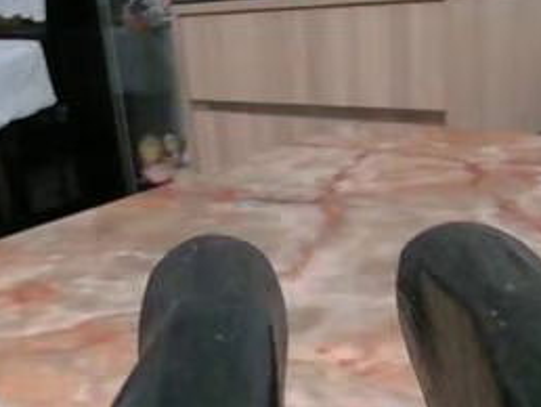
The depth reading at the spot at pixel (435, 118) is 125.2 centimeters.
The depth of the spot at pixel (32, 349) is 57.0 centimeters.
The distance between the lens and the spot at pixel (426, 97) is 125.6 centimeters.
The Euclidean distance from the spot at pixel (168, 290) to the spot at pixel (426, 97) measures 120.2 centimeters.
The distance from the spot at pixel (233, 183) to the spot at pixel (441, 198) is 24.1 centimeters.
